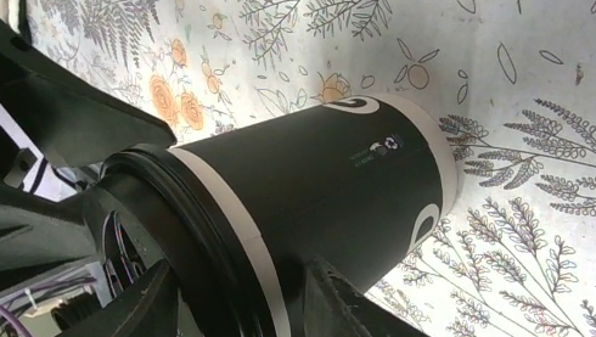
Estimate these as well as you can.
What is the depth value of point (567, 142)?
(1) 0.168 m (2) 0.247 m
(1) 0.168 m

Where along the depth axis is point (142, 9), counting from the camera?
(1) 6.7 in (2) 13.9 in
(2) 13.9 in

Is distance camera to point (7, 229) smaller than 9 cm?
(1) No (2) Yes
(1) No

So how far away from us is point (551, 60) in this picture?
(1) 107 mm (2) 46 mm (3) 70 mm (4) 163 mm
(4) 163 mm

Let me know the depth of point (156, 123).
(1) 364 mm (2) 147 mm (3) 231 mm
(3) 231 mm

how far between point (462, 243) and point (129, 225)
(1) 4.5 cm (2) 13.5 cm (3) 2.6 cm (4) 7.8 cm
(2) 13.5 cm

